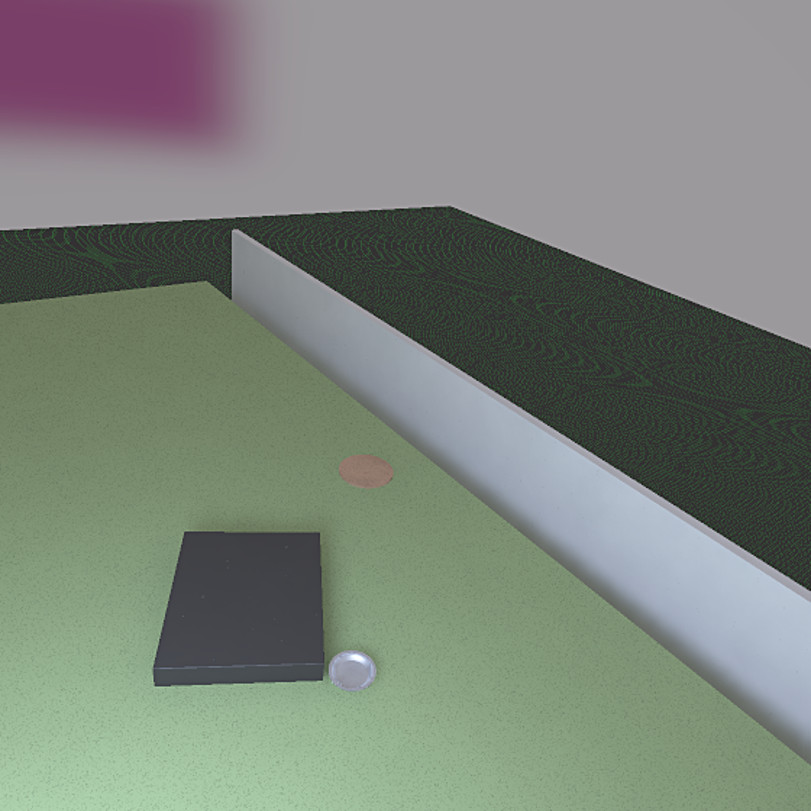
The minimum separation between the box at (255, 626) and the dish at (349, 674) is 0.6cm.
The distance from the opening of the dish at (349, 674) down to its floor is 0.7cm.
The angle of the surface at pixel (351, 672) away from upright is 90 degrees.
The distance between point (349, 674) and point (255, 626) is 12.5cm.
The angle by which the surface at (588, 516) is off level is 90 degrees.
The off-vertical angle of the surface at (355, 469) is 90 degrees.
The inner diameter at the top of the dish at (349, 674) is 4.9cm.
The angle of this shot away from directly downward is 61 degrees.
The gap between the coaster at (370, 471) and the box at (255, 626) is 16.2cm.
